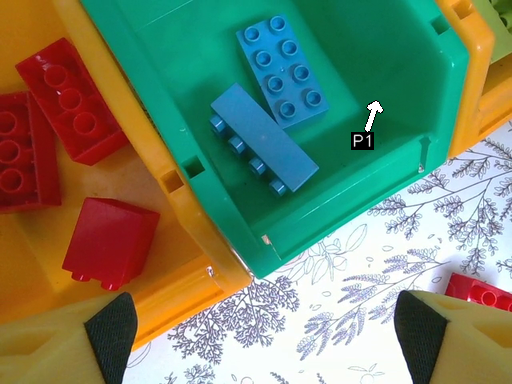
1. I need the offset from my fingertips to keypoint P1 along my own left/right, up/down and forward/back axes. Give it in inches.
right: 2.5 inches / up: 1.6 inches / forward: 4.4 inches
